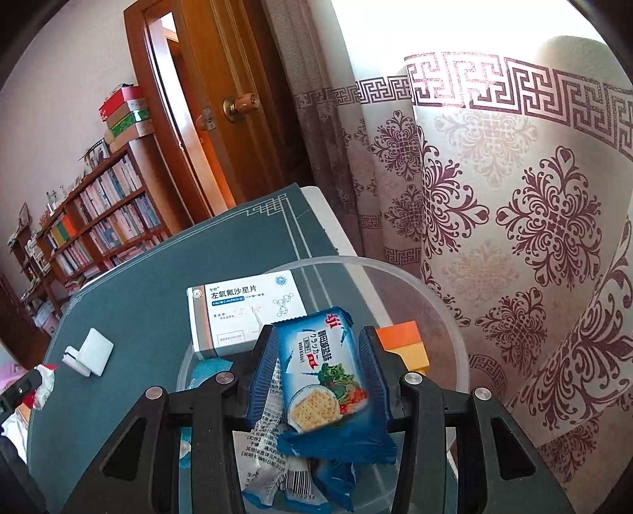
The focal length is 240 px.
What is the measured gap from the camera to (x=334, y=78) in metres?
0.493

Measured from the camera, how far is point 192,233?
462 mm

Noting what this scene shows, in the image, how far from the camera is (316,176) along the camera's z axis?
32.15 inches

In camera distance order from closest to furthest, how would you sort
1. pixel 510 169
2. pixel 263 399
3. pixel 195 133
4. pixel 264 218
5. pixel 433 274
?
pixel 263 399 → pixel 510 169 → pixel 433 274 → pixel 264 218 → pixel 195 133

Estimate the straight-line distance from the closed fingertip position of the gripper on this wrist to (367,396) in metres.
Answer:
0.043

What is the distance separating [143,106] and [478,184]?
1.491m

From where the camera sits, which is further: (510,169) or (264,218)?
(264,218)

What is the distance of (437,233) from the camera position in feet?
0.747

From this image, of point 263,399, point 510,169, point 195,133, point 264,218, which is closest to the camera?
point 263,399

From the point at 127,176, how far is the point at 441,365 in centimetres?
151.9

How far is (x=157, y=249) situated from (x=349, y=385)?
20.65 inches

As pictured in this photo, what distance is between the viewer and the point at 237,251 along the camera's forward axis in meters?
0.360

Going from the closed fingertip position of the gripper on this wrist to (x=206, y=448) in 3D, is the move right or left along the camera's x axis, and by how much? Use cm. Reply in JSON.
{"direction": "left", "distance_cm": 2.9}

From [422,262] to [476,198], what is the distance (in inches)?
4.95

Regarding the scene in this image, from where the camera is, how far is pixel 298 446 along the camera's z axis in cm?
9.3

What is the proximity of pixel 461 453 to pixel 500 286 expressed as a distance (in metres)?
0.241

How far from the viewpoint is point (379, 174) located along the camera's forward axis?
1.533 ft

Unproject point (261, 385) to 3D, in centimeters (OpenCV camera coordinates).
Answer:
(-2.1, 4.4, 8.2)

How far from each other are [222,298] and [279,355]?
90 millimetres

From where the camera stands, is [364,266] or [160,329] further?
[160,329]

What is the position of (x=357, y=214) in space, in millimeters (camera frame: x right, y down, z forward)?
(138, -183, 806)

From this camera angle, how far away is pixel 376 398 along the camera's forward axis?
0.256 feet

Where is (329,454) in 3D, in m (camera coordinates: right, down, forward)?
(0.006, 0.084, 0.086)

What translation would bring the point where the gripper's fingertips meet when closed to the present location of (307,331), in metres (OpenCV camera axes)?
(-0.007, 0.002, 0.017)

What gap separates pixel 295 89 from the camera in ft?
2.070

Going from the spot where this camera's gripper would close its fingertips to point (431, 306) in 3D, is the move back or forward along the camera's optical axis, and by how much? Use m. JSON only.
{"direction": "forward", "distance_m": 0.039}

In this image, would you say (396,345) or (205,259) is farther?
(205,259)
